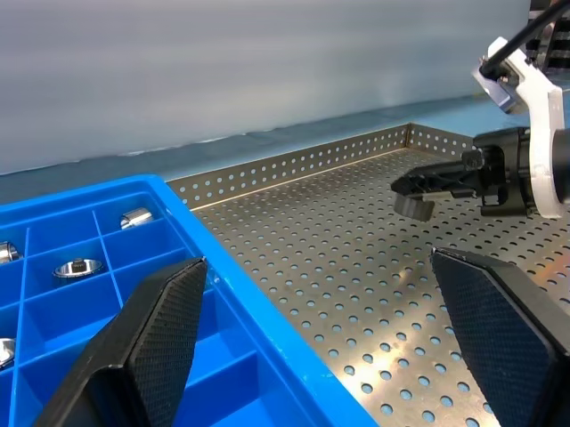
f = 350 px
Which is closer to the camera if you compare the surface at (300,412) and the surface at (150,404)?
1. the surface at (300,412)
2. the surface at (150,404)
2
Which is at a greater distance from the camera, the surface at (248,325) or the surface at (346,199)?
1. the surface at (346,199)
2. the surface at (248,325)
1
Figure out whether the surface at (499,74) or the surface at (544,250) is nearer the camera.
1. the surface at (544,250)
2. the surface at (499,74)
2
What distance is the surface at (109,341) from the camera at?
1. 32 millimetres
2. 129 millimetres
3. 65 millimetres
3
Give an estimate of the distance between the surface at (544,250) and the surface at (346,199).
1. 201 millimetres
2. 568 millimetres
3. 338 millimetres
1
